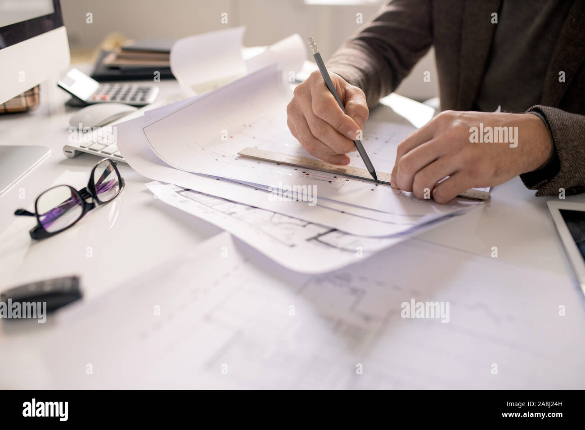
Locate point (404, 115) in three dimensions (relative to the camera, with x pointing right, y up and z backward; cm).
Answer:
(27, 24, -99)

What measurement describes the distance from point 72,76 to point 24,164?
459 mm

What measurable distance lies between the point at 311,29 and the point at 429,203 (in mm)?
1979

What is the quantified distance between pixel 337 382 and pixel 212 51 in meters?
0.97

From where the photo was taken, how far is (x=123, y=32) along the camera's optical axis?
2.19m

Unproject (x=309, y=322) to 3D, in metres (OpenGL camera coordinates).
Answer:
(0.02, -0.10, -0.40)

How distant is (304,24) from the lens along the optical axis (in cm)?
227

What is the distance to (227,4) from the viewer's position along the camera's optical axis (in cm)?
220

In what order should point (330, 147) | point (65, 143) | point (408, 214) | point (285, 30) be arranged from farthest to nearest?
point (285, 30)
point (65, 143)
point (330, 147)
point (408, 214)

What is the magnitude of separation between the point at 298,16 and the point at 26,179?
1.91 meters

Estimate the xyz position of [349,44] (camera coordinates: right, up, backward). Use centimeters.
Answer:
(14, 43, -105)

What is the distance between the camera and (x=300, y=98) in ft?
2.37

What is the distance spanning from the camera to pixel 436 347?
1.25 feet

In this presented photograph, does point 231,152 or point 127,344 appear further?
point 231,152

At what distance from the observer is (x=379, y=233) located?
19.8 inches

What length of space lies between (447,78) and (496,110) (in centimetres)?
16

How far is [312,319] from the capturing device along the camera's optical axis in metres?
0.41

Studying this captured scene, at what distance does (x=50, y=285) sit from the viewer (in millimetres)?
427

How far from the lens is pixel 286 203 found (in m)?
0.60

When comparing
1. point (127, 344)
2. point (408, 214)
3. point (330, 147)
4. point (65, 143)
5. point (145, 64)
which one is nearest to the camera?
point (127, 344)

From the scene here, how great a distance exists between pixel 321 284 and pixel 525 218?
330 millimetres

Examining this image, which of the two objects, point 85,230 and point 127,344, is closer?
point 127,344

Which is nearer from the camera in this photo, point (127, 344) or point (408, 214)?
point (127, 344)
